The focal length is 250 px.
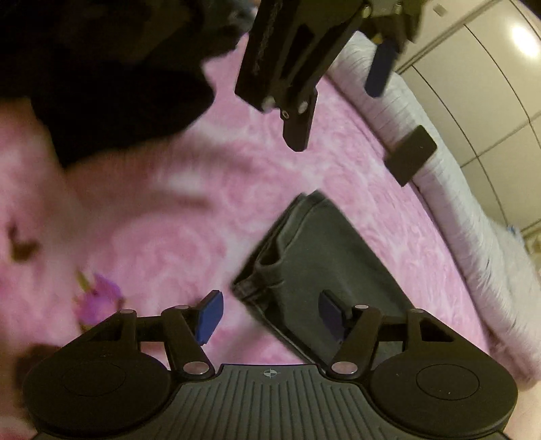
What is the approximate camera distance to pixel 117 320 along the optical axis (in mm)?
75

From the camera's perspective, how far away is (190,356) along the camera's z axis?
6.2 cm

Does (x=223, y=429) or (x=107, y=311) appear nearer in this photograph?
(x=223, y=429)

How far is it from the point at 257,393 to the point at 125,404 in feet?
0.10

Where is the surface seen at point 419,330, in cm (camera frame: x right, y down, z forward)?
(5.2, 3.3, 6.7)

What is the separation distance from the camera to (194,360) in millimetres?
60

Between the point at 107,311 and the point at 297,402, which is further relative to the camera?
the point at 107,311

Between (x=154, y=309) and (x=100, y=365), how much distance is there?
106 millimetres

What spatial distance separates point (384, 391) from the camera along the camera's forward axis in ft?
0.15

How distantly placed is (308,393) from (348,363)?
0.02 metres

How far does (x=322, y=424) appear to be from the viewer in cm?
3.8

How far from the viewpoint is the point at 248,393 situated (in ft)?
0.16

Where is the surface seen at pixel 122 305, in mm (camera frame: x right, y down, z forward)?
(-93, 47, 139)

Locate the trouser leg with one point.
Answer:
(321, 250)

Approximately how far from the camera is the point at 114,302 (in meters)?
0.14

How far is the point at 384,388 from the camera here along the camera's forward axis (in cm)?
4.5

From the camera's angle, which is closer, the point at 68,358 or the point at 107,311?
the point at 68,358
